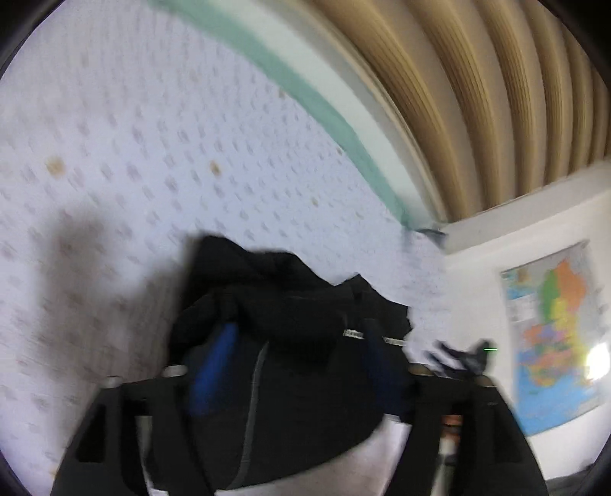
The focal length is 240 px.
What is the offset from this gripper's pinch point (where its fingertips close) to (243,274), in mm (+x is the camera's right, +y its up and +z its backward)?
(-64, 16, -129)

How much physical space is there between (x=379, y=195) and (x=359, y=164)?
4.86 inches

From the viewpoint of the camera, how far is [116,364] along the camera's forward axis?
0.466 feet

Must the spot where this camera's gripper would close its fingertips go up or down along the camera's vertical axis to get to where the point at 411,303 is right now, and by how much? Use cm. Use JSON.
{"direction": "down", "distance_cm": 12.3}

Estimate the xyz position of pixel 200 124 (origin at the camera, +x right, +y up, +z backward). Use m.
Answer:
(-0.135, 0.179, -0.261)

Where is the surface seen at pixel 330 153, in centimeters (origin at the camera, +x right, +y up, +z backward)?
(6.9, 24.8, -52.3)

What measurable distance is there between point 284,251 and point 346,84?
1.658 ft

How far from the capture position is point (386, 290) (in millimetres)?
588

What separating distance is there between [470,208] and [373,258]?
2.340 ft

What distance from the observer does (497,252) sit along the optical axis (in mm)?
888

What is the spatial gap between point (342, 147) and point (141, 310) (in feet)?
1.888

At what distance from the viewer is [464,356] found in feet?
1.227

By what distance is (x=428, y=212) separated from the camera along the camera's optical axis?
918mm

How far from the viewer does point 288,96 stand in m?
0.426

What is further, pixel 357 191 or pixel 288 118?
pixel 357 191

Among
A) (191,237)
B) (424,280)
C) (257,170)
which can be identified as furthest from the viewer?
(424,280)

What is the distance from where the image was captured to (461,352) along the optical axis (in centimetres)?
38.7

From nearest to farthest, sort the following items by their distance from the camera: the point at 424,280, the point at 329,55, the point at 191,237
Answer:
the point at 191,237 → the point at 329,55 → the point at 424,280

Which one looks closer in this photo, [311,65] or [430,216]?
[311,65]

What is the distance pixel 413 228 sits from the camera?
2.921ft

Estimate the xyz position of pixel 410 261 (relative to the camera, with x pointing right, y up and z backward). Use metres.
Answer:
(0.402, -0.014, -0.811)

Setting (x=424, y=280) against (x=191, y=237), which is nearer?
(x=191, y=237)

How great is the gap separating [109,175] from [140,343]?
16.4 cm

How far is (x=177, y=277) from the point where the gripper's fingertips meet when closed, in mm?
148

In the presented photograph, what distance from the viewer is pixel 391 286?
0.620 metres

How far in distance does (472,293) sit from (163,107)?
132.4 centimetres

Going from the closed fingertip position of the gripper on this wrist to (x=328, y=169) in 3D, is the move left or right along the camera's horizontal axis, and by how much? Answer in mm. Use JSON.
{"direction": "right", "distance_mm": 59}
